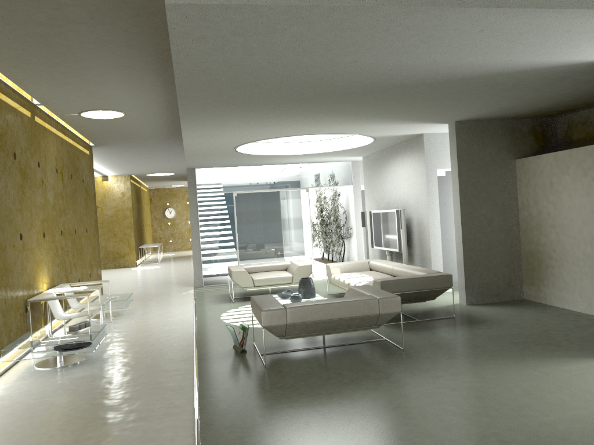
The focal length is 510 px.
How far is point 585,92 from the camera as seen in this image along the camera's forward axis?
605cm

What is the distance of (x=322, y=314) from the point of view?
17.1 ft

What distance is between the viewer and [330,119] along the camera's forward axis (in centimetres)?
665

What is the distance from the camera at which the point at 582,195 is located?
6427mm

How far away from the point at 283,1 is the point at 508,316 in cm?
526

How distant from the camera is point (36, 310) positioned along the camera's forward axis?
675cm

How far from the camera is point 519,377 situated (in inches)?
171

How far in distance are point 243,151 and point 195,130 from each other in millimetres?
2665

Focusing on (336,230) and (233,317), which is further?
(336,230)

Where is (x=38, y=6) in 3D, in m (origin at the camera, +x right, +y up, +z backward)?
(-2.06, 1.73, -4.11)

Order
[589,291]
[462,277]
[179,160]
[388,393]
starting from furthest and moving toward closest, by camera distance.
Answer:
1. [179,160]
2. [462,277]
3. [589,291]
4. [388,393]

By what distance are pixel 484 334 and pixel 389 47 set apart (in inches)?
141

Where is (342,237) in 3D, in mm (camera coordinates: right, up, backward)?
(1153, -374, -13022)

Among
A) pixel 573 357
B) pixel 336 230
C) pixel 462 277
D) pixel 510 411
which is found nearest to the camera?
pixel 510 411

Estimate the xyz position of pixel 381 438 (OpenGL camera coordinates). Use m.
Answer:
(0.55, -1.41, -3.36)

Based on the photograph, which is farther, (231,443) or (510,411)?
(510,411)

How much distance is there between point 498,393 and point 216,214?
8.64 m

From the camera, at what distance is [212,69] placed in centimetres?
411

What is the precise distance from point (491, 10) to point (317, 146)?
7043 millimetres

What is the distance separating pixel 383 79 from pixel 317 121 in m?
2.07

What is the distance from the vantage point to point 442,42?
380 centimetres

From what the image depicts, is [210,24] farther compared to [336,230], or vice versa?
[336,230]

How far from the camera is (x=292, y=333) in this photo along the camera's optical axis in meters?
5.28
